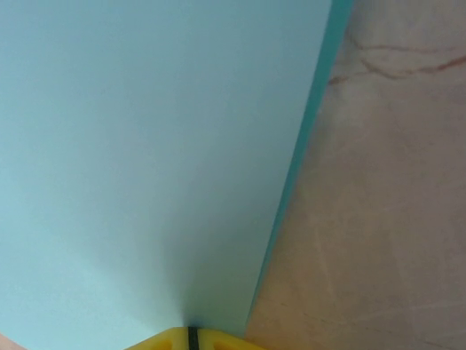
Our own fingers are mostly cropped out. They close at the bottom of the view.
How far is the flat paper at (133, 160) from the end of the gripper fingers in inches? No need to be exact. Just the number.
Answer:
2
